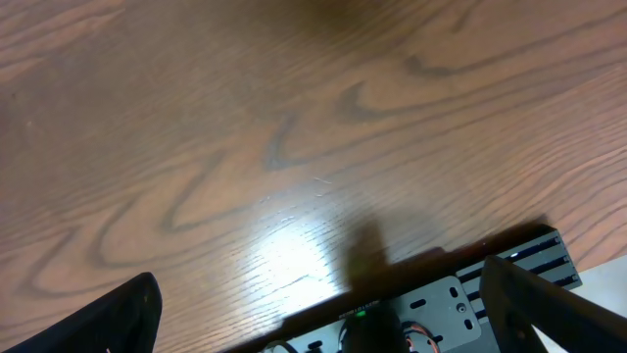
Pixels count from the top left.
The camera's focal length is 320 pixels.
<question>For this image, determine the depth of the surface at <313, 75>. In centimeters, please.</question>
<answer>32.1 cm</answer>
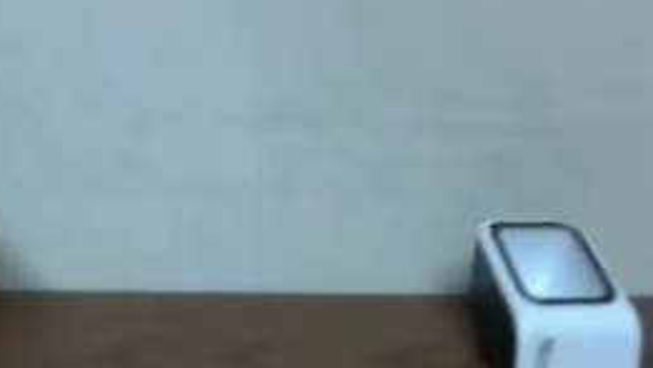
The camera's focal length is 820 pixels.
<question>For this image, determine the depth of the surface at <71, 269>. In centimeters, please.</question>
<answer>61.1 cm</answer>
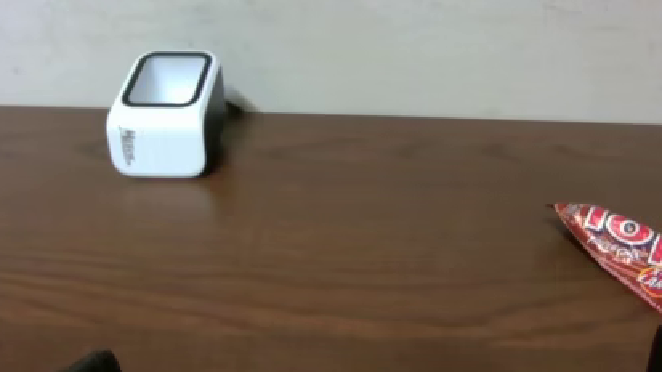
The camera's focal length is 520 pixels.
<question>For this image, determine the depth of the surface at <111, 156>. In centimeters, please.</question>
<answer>49.6 cm</answer>
